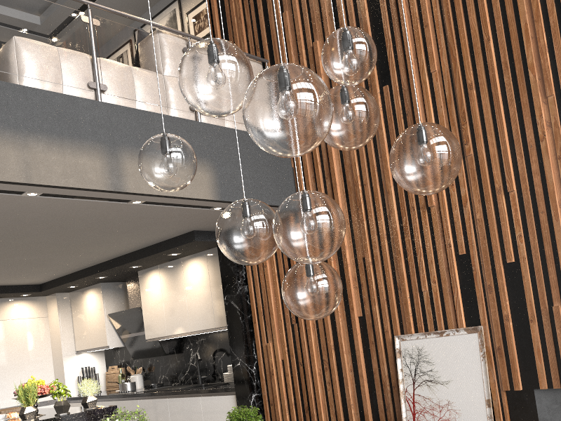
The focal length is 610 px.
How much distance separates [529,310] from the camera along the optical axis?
384 centimetres

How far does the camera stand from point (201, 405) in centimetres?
600

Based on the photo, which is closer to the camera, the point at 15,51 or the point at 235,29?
the point at 15,51

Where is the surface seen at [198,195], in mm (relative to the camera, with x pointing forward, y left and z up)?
(4600, 603, 104)

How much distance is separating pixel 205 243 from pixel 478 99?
2.87 m

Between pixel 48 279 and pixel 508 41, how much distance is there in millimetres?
5945

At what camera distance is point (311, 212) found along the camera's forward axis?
1902mm

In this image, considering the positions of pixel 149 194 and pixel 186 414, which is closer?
pixel 149 194

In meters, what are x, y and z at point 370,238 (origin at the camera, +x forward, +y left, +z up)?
(4.80, -0.71, -0.22)

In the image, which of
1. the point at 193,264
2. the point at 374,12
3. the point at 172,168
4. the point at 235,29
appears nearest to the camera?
the point at 172,168

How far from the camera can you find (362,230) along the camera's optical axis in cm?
482

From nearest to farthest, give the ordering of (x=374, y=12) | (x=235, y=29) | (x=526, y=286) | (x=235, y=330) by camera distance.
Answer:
(x=526, y=286), (x=374, y=12), (x=235, y=330), (x=235, y=29)

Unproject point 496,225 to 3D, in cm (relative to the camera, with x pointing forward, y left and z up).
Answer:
(407, -145, -10)

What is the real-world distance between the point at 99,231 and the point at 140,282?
2.01m

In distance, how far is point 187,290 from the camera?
653 centimetres

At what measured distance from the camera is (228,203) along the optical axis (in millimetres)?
4881

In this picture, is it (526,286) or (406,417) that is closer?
(526,286)

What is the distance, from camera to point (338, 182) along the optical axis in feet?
16.5

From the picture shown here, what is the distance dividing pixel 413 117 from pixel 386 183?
1.70 feet

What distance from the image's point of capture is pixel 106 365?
8.46 m

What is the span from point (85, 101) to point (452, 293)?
9.11 ft

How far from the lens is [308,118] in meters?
1.55

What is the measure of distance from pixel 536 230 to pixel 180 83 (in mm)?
2840
